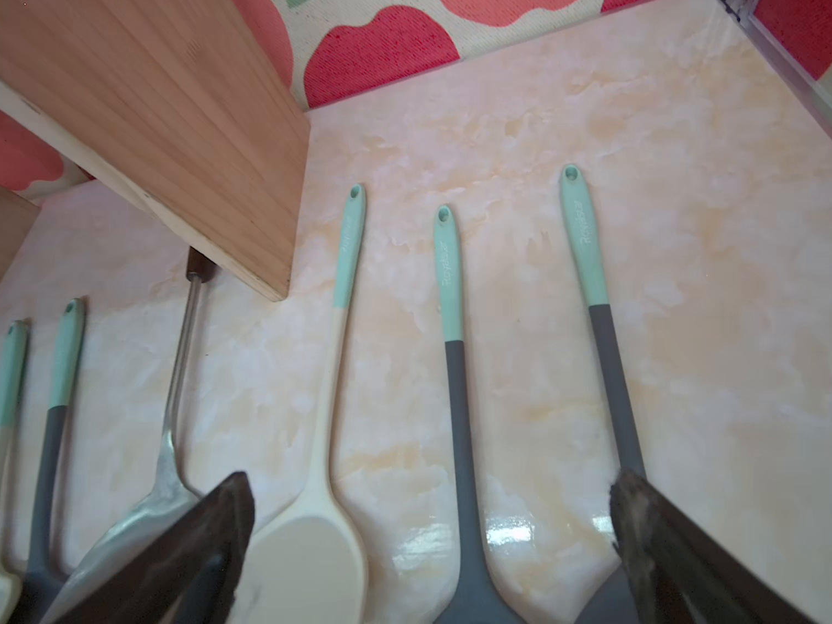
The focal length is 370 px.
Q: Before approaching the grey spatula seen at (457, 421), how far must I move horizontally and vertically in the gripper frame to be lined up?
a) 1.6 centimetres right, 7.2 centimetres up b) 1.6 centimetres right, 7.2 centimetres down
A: b
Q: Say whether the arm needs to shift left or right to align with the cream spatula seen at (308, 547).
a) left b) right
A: a
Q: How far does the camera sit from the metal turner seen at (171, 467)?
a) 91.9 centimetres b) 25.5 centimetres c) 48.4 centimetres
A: b
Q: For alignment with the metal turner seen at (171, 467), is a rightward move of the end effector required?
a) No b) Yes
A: a
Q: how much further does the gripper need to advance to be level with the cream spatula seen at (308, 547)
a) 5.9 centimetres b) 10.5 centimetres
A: a
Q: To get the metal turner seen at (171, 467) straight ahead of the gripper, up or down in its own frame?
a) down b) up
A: a
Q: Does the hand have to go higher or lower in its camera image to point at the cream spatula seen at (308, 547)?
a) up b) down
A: b
